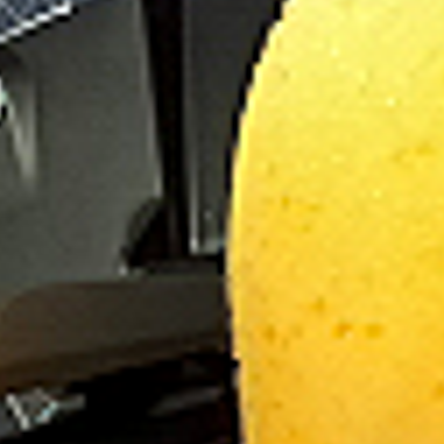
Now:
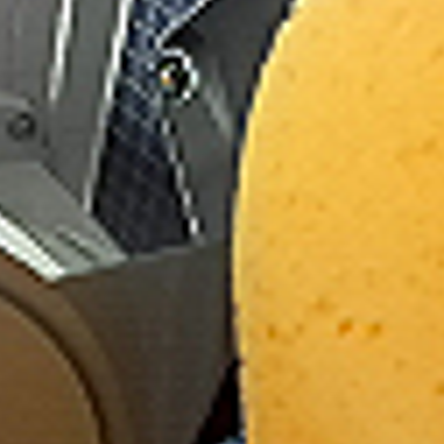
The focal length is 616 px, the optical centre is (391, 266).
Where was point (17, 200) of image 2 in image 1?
out of view
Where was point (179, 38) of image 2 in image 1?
out of view
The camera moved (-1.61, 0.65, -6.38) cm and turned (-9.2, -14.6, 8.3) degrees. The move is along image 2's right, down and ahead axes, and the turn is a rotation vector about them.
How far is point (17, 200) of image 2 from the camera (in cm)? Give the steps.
Same point in image 1: out of view, so can't triangulate
Depth by eye ≈ 96.4 cm
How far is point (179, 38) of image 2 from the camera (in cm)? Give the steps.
Same point in image 1: out of view, so can't triangulate
Depth by eye ≈ 64.1 cm
